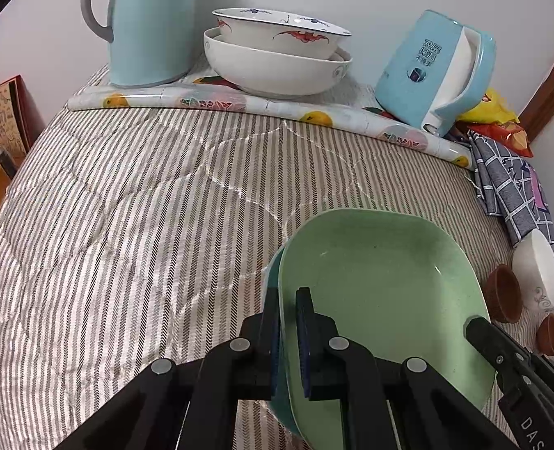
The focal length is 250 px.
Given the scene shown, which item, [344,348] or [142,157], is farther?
[142,157]

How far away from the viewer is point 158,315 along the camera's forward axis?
14.9cm

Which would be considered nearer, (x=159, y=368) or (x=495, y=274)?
(x=159, y=368)

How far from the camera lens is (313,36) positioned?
205 millimetres

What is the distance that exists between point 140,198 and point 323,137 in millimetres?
203

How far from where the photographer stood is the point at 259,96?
0.853 feet

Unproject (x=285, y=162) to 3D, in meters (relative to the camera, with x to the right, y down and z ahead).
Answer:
(0.008, -0.061, 0.240)

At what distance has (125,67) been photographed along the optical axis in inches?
9.28

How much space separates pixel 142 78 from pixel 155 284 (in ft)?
0.875

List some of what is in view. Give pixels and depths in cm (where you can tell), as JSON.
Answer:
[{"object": "striped quilted bed cover", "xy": [127, 213], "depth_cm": 18.1}, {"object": "fruit-print mat", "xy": [250, 104], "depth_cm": 25.4}, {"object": "blue plate", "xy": [271, 274]}, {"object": "thermos jug", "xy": [151, 16]}, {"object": "blue kettle", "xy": [434, 69], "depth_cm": 24.8}]

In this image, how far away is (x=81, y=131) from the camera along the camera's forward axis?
0.709 feet

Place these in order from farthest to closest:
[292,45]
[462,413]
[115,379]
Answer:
[292,45] > [115,379] > [462,413]

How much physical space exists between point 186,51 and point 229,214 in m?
0.256

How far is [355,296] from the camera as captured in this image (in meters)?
0.145

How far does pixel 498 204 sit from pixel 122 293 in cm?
46.4

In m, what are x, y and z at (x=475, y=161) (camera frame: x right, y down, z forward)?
(0.308, -0.102, 0.295)

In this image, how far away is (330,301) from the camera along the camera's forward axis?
0.464 feet

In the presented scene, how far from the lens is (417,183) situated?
0.271 metres
